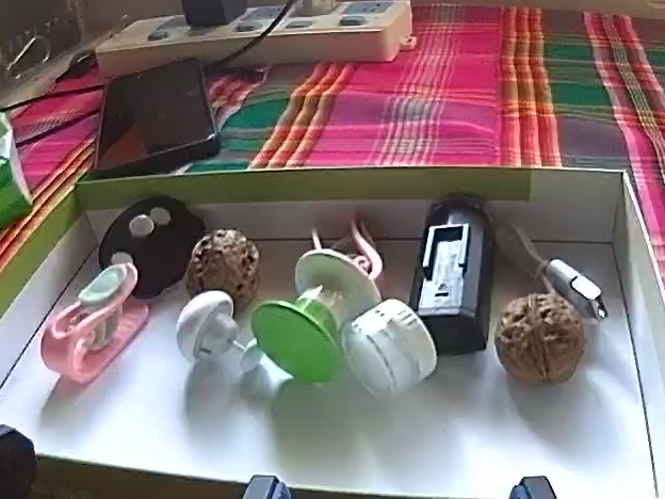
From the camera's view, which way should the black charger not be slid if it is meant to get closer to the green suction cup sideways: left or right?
right

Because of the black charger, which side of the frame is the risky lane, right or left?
right

